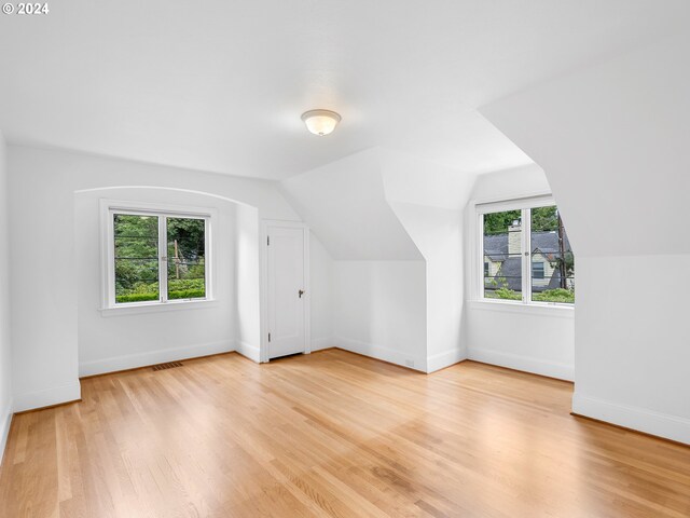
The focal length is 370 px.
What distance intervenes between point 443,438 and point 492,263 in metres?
2.80

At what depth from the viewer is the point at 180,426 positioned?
3.21m

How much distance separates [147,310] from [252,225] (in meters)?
1.81

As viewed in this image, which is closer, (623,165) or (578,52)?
(578,52)

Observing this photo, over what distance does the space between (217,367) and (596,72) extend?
496 centimetres

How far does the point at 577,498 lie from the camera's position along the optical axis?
219cm

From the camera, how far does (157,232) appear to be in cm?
515

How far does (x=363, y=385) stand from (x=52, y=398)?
3178 millimetres

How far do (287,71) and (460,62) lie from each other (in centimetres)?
102

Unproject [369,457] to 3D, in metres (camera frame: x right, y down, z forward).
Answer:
(0.18, 1.44, 2.69)

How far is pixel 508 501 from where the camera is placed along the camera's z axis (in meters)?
2.17

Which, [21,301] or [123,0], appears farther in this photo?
[21,301]

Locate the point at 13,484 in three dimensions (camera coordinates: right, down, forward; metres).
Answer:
(-2.16, 1.46, 2.40)

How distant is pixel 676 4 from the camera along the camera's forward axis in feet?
5.41

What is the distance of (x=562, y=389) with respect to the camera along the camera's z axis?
399cm

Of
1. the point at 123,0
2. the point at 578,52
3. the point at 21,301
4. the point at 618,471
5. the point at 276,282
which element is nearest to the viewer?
the point at 123,0

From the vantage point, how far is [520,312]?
4625mm

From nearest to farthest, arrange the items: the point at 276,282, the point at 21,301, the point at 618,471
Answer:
the point at 618,471 < the point at 21,301 < the point at 276,282

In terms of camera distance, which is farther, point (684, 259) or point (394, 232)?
point (394, 232)

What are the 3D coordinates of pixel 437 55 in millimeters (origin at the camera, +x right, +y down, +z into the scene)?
(513, -1132, 2053)

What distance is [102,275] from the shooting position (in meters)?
4.64

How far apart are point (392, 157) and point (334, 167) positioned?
74 centimetres

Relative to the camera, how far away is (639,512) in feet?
6.77
